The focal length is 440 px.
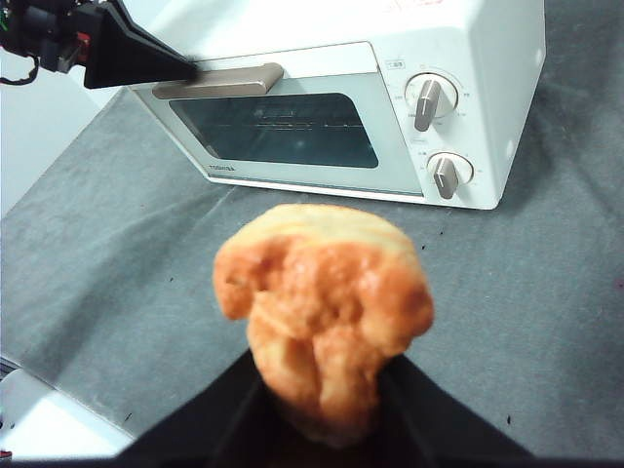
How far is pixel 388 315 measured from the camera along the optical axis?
8.2cm

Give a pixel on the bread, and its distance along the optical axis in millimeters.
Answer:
(324, 303), 83 millimeters

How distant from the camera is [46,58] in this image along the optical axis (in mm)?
343

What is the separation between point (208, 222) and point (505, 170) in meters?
0.36

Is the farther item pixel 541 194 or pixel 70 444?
pixel 70 444

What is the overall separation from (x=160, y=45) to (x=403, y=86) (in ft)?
0.70

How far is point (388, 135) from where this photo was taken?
35.7 cm

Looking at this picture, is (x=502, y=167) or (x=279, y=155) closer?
(x=502, y=167)

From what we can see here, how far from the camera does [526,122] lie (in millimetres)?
453

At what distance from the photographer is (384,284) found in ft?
0.27

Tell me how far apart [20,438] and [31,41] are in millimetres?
406

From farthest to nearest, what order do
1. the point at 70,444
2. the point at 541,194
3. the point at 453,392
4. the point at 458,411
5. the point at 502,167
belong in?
the point at 70,444 > the point at 541,194 > the point at 502,167 > the point at 453,392 > the point at 458,411

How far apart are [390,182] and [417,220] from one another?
0.05 meters

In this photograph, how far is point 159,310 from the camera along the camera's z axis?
0.51 m

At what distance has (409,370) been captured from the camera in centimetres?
9.2

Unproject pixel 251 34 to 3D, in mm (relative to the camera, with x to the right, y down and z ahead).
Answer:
(-55, -159, 355)

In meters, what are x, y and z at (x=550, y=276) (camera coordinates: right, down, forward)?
(0.184, 0.035, 0.353)

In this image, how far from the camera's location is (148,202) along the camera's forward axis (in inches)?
25.51

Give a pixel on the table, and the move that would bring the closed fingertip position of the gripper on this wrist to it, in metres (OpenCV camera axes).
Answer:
(526, 321), offset (0.158, 0.039, 0.217)
